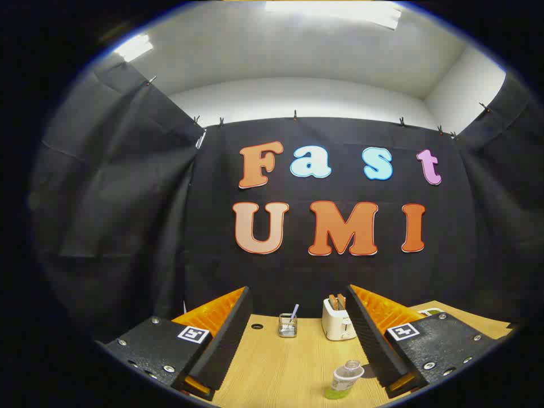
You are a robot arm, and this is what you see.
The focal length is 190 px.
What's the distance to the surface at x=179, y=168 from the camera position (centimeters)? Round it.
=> roughly 102 centimeters
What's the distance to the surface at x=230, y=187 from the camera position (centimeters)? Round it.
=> roughly 105 centimeters
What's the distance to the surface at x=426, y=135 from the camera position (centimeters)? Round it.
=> roughly 97 centimeters
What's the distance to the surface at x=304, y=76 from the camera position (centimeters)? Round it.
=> roughly 163 centimeters
